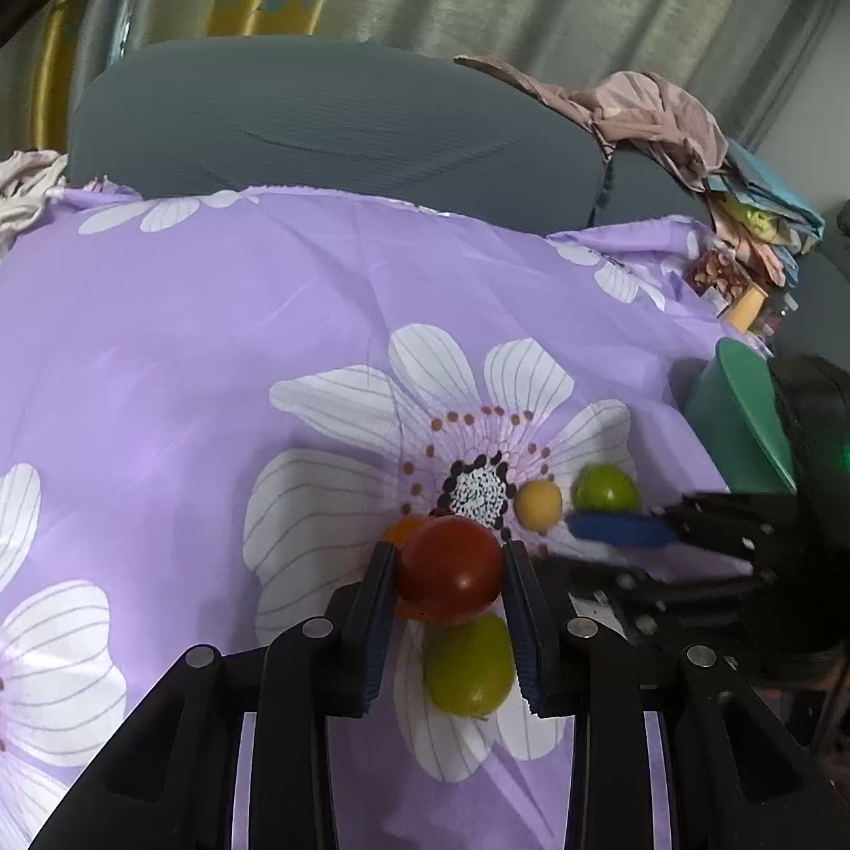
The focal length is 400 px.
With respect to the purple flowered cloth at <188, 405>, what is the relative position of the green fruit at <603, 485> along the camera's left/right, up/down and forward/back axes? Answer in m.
right 0.217 meters / down 0.042 meters / forward 0.039 meters

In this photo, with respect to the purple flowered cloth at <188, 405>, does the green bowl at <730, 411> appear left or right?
right

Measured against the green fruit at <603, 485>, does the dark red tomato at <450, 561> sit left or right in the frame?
left

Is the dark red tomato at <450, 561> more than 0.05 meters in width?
no

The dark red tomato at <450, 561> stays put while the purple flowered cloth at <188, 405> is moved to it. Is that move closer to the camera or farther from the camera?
closer

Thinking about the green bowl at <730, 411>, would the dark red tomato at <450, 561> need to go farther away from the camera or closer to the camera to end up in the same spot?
farther

